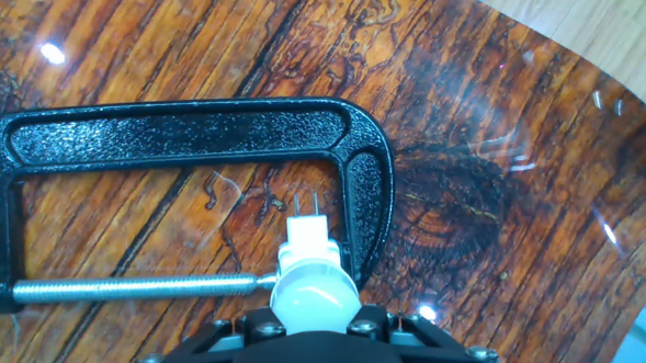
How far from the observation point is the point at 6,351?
35.1 centimetres

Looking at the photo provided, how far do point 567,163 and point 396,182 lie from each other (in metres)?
0.13

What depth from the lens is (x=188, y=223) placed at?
0.35 metres

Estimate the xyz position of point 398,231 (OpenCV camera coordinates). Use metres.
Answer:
(0.056, 0.037, 0.364)

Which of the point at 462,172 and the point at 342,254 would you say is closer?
the point at 342,254

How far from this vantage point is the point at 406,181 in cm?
36.3

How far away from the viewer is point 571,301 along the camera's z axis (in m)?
0.37

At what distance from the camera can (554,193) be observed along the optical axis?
0.37 metres

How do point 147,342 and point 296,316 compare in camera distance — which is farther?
point 147,342

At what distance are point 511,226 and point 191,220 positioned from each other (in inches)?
9.21

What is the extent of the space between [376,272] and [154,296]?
158 millimetres

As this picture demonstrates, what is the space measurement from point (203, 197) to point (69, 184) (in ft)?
0.30

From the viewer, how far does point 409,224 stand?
364 mm

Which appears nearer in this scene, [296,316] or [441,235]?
[296,316]

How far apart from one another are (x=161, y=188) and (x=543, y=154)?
278mm

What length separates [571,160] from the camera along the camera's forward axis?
0.36 metres

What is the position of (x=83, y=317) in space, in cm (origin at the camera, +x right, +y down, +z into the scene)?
(-16.9, 9.6, 35.4)

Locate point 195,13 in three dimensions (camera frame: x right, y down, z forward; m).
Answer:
(-0.090, -0.118, 0.350)

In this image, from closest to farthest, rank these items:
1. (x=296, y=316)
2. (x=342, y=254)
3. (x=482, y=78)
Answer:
(x=296, y=316)
(x=342, y=254)
(x=482, y=78)

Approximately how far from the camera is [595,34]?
14.29 inches

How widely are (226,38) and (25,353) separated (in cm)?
26.3

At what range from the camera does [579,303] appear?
37.3 centimetres

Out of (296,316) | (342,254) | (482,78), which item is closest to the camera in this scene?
(296,316)
